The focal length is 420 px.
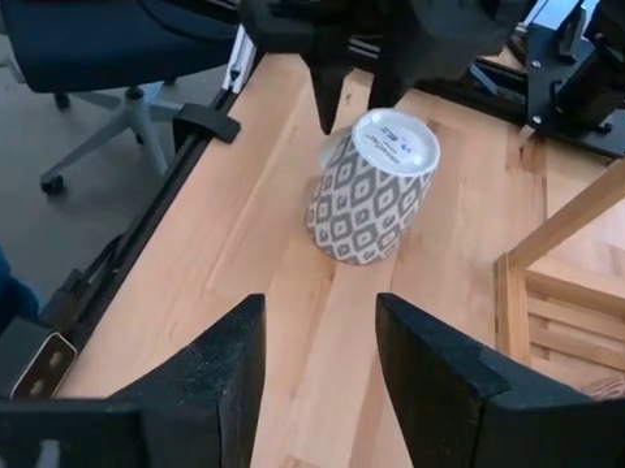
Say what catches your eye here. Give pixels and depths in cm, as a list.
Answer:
- grey diamond-patterned mug (374, 195): 29.5 cm
- office chair (107, 52): 82.8 cm

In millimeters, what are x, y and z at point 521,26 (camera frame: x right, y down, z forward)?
(281, -281, 587)

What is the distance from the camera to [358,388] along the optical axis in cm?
30.3

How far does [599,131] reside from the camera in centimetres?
48.2

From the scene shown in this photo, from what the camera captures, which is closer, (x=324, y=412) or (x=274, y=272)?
(x=324, y=412)

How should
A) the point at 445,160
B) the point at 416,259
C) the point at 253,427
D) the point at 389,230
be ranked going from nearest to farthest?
1. the point at 253,427
2. the point at 389,230
3. the point at 416,259
4. the point at 445,160

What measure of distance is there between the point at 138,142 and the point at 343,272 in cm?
126.5

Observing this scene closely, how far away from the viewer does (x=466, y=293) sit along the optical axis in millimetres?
364

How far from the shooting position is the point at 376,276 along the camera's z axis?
355mm

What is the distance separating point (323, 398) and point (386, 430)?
48 millimetres

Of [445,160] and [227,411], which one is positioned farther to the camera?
[445,160]

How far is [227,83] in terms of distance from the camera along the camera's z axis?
1.432 ft

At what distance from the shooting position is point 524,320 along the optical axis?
1.134 feet

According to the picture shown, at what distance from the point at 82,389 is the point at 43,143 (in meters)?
1.35

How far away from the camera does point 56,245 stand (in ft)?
3.77

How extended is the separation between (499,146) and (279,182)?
0.839 feet

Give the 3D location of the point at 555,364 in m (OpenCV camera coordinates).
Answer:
(0.192, 0.104, 0.344)

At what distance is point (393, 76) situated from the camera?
1.033 ft
